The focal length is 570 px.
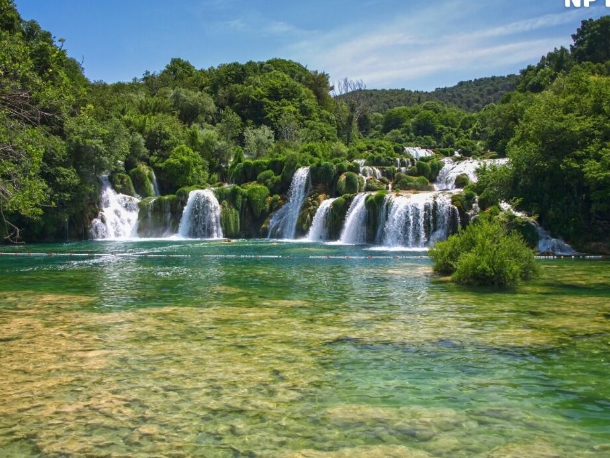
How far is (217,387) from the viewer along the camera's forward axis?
6895 millimetres

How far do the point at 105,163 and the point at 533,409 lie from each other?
36933 mm

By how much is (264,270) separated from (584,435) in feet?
50.5

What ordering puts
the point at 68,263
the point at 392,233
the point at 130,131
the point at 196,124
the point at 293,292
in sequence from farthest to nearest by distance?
the point at 196,124, the point at 130,131, the point at 392,233, the point at 68,263, the point at 293,292

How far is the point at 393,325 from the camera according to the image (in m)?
10.5

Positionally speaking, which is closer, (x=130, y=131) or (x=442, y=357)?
(x=442, y=357)

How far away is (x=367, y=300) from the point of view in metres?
13.4

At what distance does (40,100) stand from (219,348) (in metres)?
4.77

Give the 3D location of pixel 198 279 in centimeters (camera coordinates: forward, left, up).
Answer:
(1786, 334, -159)

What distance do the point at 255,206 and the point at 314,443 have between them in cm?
3461

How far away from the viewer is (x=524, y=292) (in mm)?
14337

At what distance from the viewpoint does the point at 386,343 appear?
912 centimetres

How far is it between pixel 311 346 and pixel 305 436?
350 cm

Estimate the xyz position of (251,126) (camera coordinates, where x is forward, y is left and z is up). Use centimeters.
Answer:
(6930, 650, 1253)

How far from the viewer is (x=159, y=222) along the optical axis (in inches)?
1604

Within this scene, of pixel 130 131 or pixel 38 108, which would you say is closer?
pixel 38 108

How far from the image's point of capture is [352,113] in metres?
78.6

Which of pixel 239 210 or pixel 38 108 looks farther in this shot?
pixel 239 210

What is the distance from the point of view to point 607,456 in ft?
16.2

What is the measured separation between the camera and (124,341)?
9.32 m

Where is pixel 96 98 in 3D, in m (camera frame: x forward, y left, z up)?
(52.11, 19.09, 11.92)

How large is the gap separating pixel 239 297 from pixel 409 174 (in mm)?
27612

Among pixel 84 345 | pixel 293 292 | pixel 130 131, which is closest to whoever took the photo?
pixel 84 345
